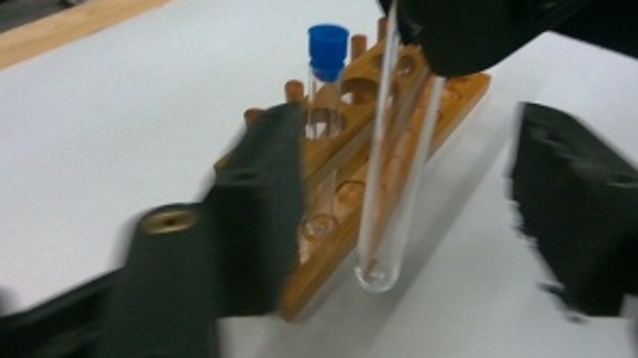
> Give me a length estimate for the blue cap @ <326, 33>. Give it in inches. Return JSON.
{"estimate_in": 0.9}
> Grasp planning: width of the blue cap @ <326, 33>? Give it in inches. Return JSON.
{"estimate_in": 0.5}
